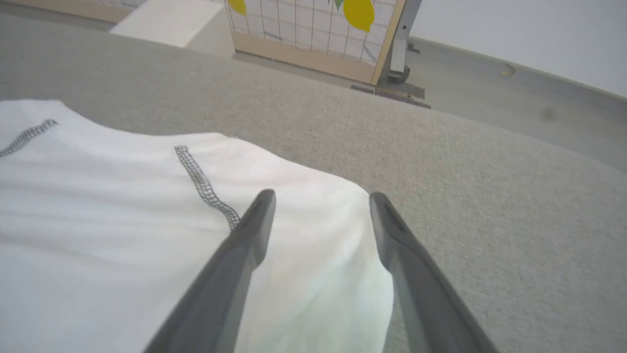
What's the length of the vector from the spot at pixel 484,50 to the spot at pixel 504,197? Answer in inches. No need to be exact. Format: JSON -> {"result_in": 32}
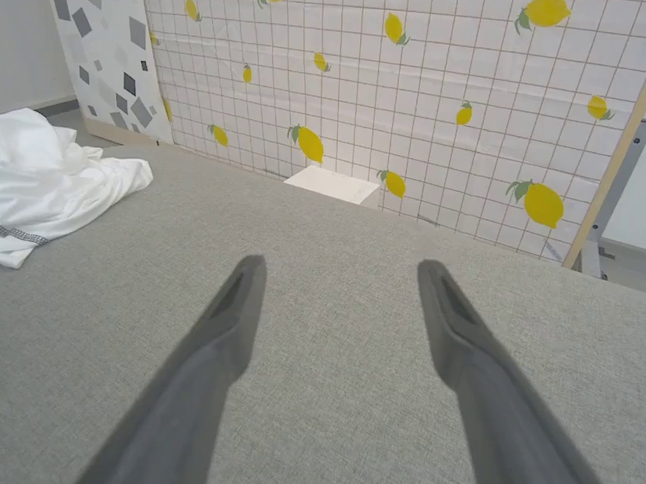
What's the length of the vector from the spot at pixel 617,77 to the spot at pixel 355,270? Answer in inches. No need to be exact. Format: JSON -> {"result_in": 25}
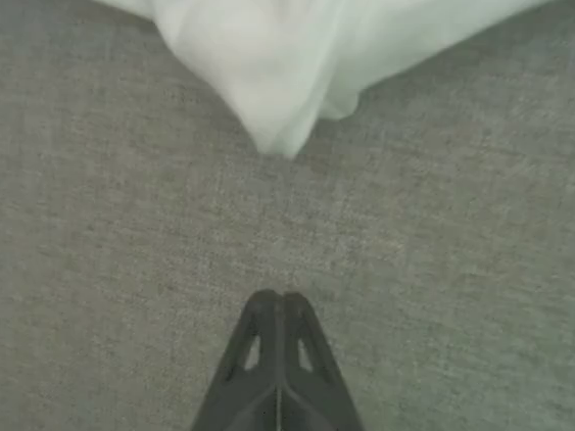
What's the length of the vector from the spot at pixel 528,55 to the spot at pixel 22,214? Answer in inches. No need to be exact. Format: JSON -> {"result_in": 5}
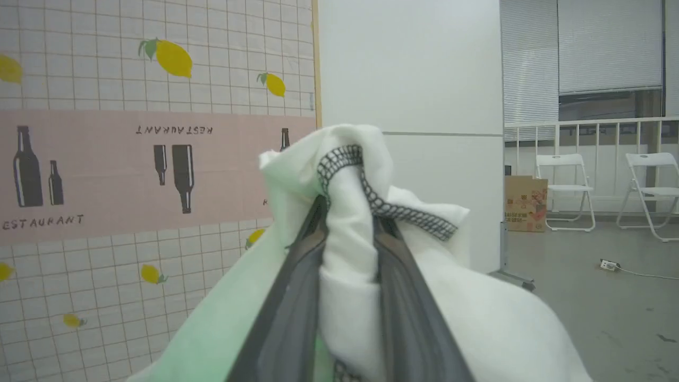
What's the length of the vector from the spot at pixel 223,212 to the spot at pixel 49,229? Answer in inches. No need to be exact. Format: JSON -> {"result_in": 16}
